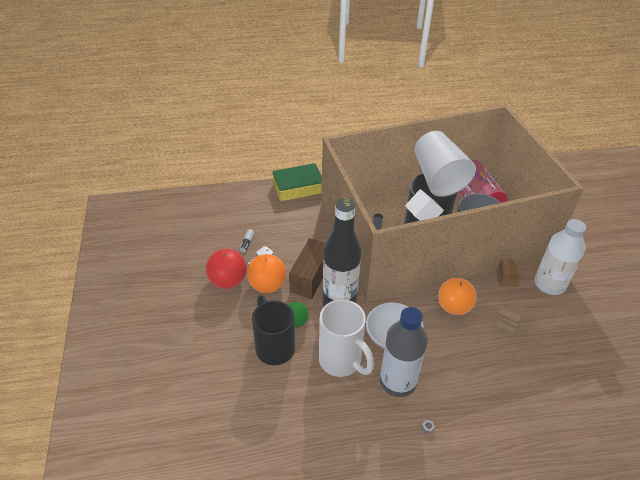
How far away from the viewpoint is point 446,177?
1109mm

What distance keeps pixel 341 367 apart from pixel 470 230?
1.023 feet

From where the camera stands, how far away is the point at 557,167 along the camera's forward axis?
1.058 meters

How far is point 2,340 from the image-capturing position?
5.753 ft

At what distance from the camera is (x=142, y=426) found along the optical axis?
88.7 cm

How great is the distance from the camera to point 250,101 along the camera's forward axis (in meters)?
2.626

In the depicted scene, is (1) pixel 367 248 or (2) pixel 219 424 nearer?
(2) pixel 219 424

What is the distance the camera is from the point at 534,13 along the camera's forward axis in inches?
127.88

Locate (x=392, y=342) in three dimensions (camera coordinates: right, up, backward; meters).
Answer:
(0.102, -0.145, -0.848)

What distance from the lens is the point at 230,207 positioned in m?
1.216

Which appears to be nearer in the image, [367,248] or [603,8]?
[367,248]

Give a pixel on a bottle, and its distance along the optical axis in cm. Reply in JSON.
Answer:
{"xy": [342, 256], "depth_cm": 92.9}

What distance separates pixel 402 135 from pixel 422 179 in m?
0.093

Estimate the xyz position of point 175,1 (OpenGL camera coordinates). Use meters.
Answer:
(-0.790, 1.304, -3.286)

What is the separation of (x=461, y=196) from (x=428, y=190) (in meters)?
0.085

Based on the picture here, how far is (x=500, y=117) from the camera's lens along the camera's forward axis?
1.193 metres

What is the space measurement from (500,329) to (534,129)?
172.2 centimetres

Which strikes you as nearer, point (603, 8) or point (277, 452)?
point (277, 452)

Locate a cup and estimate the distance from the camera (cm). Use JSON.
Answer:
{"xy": [439, 156], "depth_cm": 104.3}
